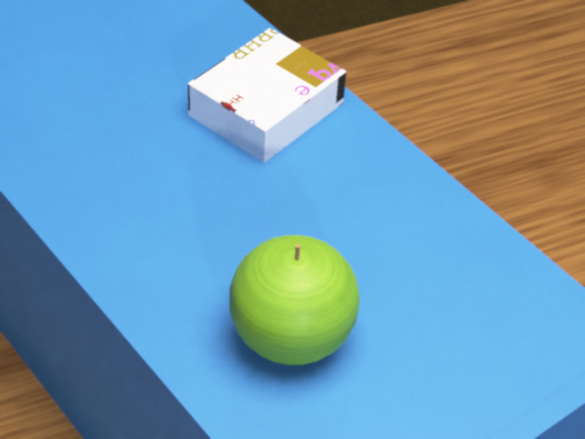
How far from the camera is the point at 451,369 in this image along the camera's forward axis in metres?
0.72

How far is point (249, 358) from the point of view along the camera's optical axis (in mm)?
724

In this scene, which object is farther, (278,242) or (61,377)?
(61,377)

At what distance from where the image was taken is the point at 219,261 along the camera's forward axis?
774 mm

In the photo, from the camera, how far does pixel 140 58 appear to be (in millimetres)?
905

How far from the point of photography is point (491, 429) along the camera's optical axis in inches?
27.44

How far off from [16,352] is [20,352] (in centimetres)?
1.0

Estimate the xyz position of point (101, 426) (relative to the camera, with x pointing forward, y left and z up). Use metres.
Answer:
(0.854, 0.128, -0.139)

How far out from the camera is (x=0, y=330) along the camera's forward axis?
0.97 metres

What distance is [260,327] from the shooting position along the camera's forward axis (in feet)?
2.24

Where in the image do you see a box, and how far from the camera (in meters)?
(266,94), 0.838 meters

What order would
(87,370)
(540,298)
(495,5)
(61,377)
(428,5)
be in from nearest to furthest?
(540,298) < (87,370) < (61,377) < (495,5) < (428,5)

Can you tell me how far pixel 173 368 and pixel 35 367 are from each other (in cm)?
24.6

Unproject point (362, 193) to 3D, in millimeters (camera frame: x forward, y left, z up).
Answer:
(820, -45, 17)

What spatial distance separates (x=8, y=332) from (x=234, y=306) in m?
0.31

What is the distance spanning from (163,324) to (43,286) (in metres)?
0.12

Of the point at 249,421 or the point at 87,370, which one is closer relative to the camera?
the point at 249,421

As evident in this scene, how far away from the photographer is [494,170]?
1.12 m
